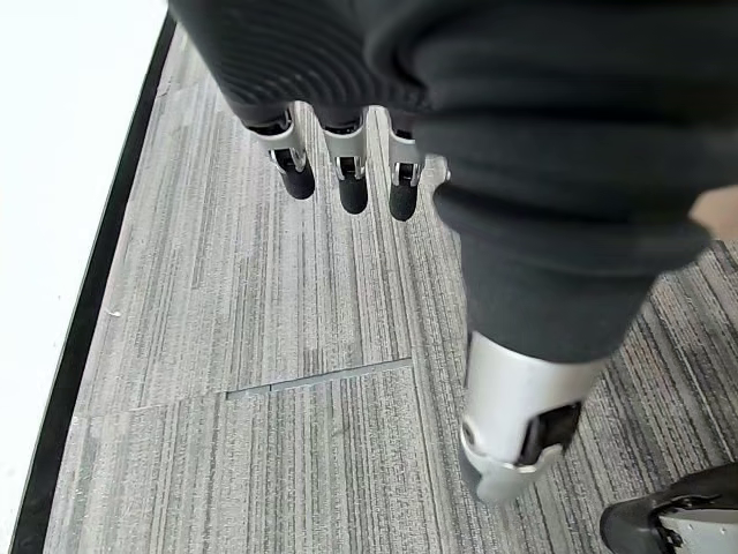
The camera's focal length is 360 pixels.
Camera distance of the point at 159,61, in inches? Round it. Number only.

47

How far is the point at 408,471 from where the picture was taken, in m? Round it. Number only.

0.45

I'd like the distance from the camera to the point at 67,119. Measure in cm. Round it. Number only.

83

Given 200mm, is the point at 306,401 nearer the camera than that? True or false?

false

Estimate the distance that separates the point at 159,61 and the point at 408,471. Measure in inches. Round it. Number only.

57

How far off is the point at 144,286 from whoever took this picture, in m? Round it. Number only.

0.76

